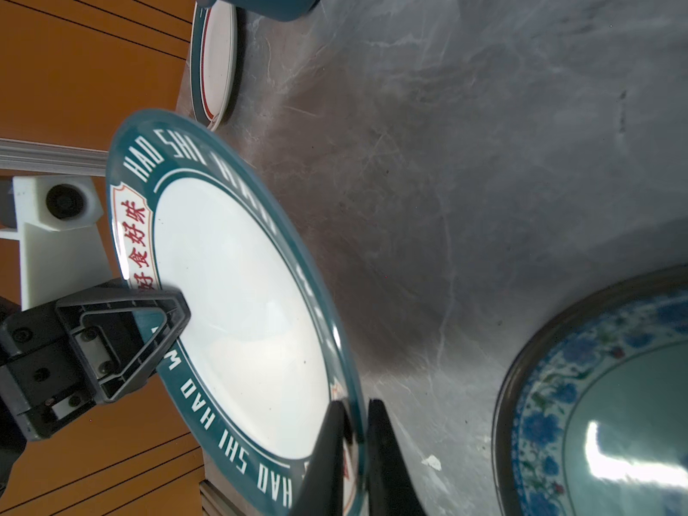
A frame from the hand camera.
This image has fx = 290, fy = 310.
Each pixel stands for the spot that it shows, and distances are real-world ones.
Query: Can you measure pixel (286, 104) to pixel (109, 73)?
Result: 50.7 centimeters
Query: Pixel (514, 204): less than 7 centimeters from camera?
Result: nope
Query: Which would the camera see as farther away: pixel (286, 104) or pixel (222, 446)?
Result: pixel (286, 104)
